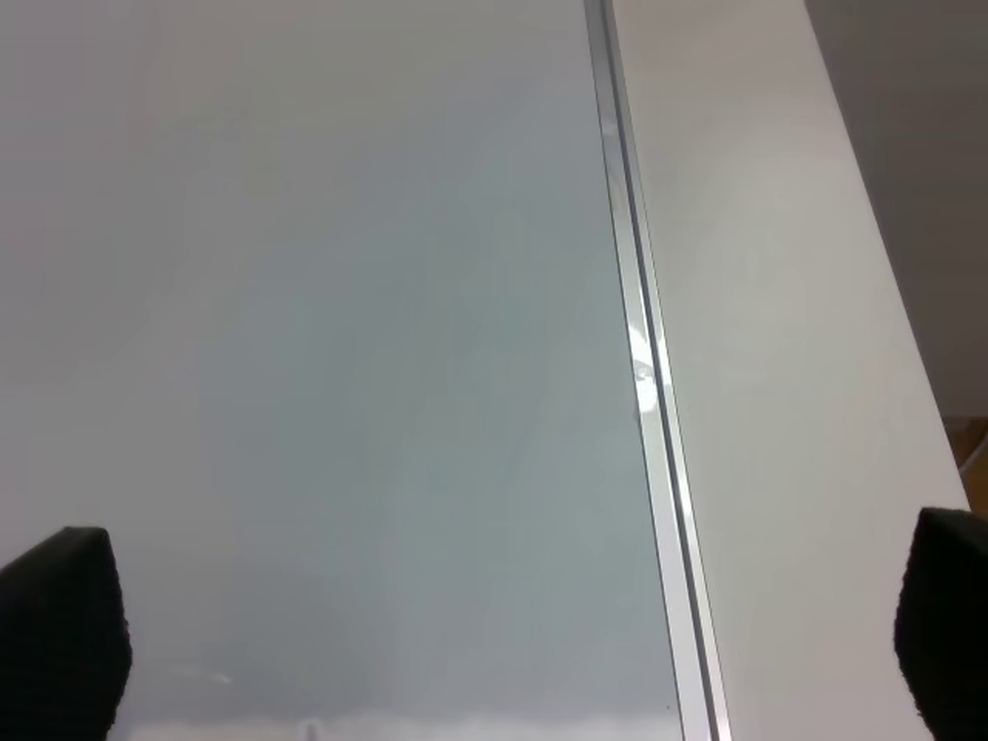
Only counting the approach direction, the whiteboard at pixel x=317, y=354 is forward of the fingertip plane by 305 millimeters.
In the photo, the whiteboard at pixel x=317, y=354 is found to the left of the gripper.
